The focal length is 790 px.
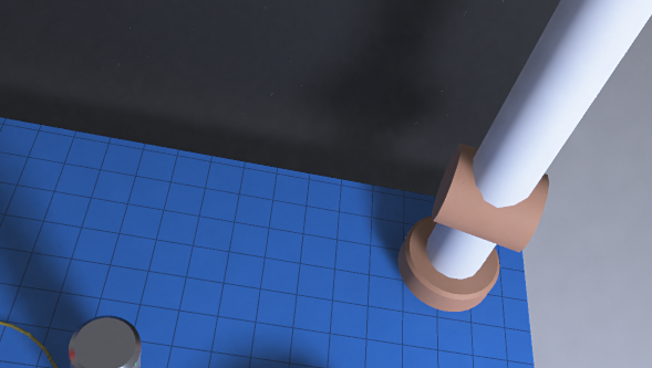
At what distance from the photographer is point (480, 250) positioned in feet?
2.563

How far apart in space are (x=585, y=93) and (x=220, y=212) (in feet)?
1.372

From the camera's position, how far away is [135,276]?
79.4cm

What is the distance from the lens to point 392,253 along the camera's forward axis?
87.2 centimetres

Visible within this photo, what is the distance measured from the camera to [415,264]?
82.7 cm

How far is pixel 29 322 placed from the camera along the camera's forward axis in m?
0.745

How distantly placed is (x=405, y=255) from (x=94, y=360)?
1.168 ft

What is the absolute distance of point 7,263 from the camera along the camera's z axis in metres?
0.775

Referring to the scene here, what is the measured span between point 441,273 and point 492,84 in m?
0.230

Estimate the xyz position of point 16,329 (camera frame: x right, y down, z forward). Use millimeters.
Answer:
(-286, 135, 738)

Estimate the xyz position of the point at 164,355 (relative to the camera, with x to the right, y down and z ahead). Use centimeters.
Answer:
(-15.2, 16.2, 75.1)

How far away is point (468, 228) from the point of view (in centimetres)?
74.3

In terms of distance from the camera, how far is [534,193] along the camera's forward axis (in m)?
0.724

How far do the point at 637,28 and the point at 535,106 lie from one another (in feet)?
0.338

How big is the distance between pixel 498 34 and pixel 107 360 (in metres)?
0.513

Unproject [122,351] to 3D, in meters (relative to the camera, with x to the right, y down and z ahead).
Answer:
(-0.155, 0.128, 0.606)

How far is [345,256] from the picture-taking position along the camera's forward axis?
857 mm
